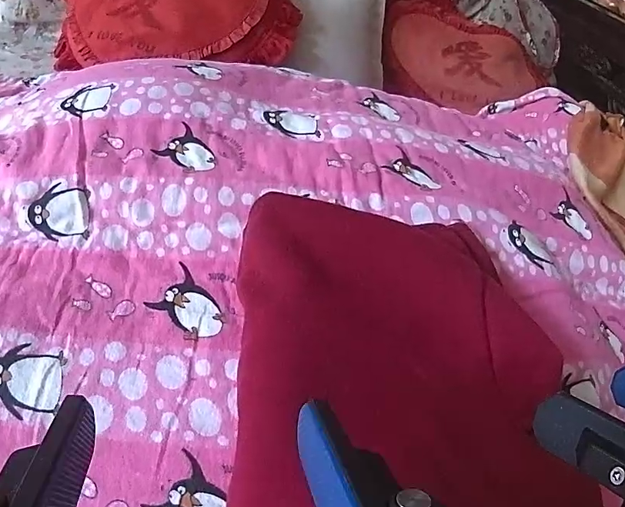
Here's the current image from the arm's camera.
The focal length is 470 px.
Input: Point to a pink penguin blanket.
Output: 46,271
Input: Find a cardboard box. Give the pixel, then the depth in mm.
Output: Not found
